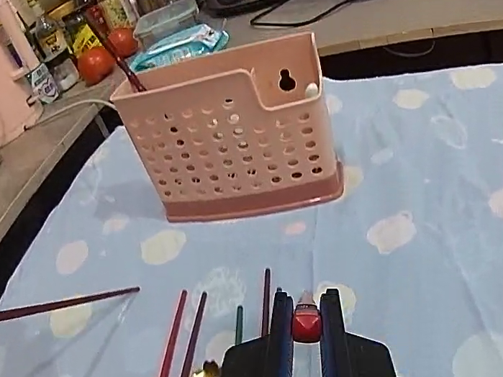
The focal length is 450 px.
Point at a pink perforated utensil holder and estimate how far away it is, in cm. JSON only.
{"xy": [231, 137], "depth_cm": 37.8}
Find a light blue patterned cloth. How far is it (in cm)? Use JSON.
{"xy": [499, 237], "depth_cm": 33.1}
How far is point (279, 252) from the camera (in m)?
0.378
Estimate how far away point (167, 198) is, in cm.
43.6
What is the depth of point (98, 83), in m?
0.876
